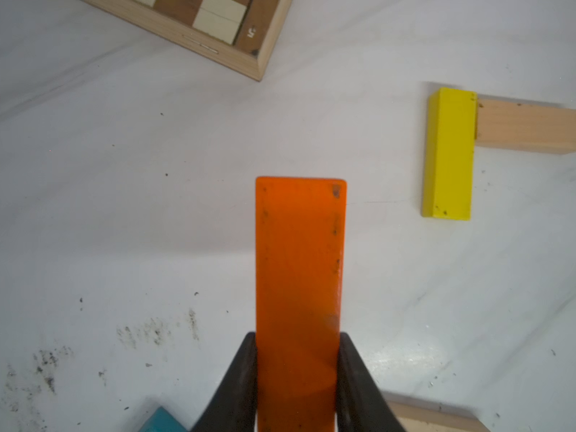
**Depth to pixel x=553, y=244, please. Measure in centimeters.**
Pixel x=553, y=244 sits 18.7 cm from the camera.

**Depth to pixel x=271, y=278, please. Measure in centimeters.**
Pixel x=271, y=278 sits 7.7 cm from the camera.

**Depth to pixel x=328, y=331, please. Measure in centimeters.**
Pixel x=328, y=331 sits 7.9 cm from the camera.

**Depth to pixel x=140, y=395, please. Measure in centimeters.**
Pixel x=140, y=395 sits 17.3 cm from the camera.

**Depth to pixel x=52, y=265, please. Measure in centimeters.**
Pixel x=52, y=265 sits 17.1 cm from the camera.

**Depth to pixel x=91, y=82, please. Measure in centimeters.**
Pixel x=91, y=82 sits 17.3 cm from the camera.

